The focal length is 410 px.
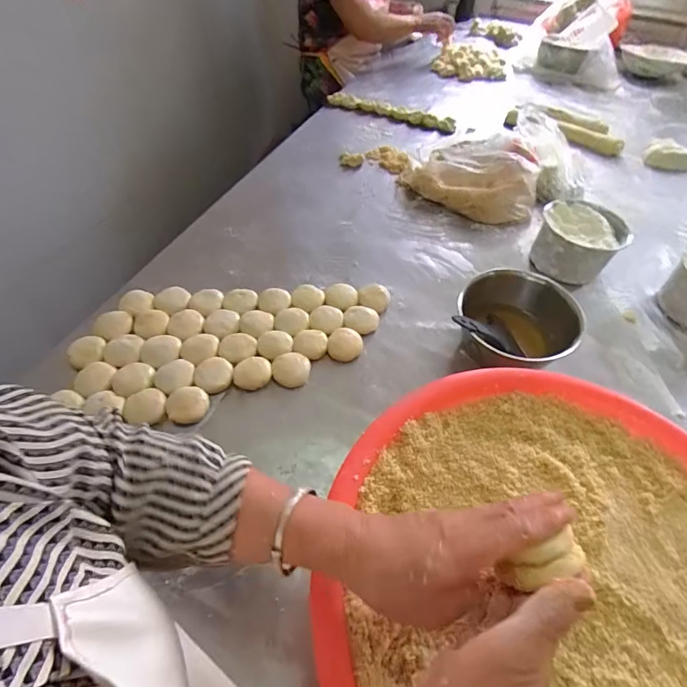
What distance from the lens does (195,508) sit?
11.97 inches

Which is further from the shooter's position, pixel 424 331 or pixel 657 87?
pixel 657 87

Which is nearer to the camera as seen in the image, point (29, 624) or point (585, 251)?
point (29, 624)

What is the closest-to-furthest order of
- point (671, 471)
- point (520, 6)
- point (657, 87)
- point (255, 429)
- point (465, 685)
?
point (465, 685)
point (671, 471)
point (255, 429)
point (657, 87)
point (520, 6)

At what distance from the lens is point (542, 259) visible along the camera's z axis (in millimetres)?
755

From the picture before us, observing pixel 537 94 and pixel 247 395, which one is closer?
pixel 247 395

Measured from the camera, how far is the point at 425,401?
0.453 meters

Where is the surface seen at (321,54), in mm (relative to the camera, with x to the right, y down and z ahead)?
(-71, -913, 1298)

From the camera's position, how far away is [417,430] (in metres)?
0.435

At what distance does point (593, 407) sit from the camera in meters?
0.460

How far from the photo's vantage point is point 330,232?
829 mm

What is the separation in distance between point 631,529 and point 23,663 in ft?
1.525

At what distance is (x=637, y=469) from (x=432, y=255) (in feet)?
1.649

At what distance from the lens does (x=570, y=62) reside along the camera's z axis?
1.278 meters

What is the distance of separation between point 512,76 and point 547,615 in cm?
145.8

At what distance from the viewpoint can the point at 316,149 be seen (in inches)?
40.53

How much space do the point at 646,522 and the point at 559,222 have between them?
1.796ft

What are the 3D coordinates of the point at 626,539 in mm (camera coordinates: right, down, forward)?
(264, 182, 383)

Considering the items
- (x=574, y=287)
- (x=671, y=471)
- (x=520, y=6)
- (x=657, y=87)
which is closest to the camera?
(x=671, y=471)

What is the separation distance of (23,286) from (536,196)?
151.2 cm

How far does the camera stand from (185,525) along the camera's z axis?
30.1 centimetres

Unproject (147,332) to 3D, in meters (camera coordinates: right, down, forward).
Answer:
(-0.313, -0.017, 0.657)

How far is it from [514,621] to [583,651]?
6.81 inches
